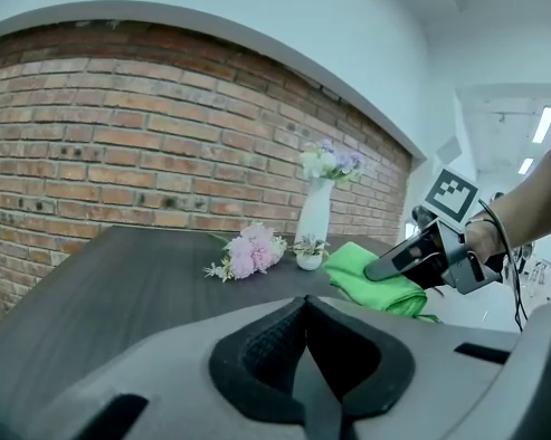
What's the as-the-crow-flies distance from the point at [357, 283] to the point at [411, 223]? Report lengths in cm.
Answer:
31.4 centimetres
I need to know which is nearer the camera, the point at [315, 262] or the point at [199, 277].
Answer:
The point at [199, 277], I think.
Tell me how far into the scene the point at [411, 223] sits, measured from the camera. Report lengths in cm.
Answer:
It's about 39.0 centimetres away.
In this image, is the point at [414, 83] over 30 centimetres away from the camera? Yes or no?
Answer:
yes
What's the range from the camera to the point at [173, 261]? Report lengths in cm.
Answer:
Depth: 33.8 centimetres.
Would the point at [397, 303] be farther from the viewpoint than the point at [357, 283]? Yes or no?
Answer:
no
